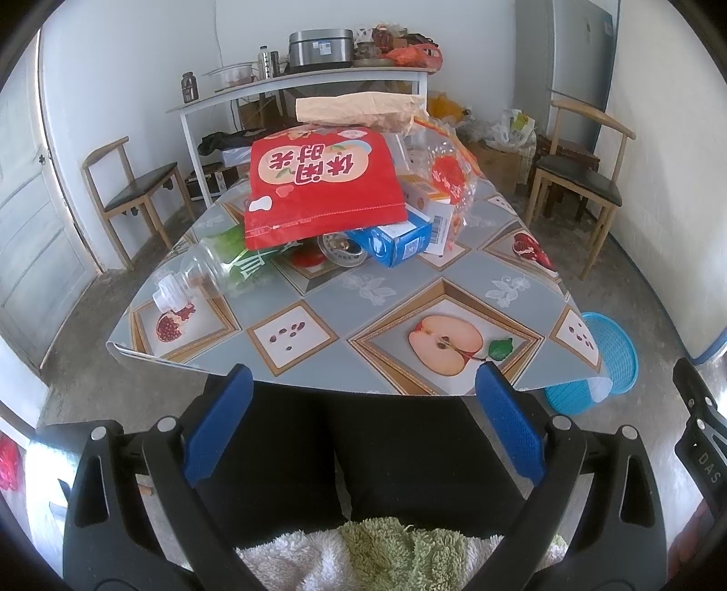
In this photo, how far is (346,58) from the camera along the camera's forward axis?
855mm

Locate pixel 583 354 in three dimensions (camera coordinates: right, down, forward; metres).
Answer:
(0.214, 0.063, 0.207)

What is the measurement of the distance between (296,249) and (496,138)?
166.8cm

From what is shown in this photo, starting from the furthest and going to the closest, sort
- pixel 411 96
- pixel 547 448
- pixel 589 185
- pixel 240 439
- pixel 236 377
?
pixel 589 185, pixel 411 96, pixel 240 439, pixel 236 377, pixel 547 448

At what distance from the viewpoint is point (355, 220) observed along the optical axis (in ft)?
0.720

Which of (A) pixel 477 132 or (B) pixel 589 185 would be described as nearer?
(B) pixel 589 185

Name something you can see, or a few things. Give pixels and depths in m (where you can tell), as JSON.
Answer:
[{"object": "red snack bag", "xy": [318, 186], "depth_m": 0.227}, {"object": "clear plastic bottle", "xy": [204, 268]}, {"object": "clear wrapper", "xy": [447, 168]}, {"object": "brown paper bag", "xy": [359, 109], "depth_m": 0.269}, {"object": "white side table", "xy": [327, 77], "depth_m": 0.840}, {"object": "blue carton", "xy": [395, 241], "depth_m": 0.212}]

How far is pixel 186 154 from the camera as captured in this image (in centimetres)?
158.7

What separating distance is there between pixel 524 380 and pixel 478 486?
10.3 centimetres

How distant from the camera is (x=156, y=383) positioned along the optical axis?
759mm

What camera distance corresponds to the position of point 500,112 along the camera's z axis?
182.8 centimetres

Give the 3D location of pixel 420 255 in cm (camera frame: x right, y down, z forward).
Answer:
(6.8, -4.2, 34.1)

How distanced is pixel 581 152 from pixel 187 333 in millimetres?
1823

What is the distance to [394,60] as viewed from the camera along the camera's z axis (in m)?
0.824

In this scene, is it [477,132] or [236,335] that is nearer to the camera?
[236,335]

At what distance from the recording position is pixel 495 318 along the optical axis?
25.8 centimetres

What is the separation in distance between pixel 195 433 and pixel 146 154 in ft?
6.445

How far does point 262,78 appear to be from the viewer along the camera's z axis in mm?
1005
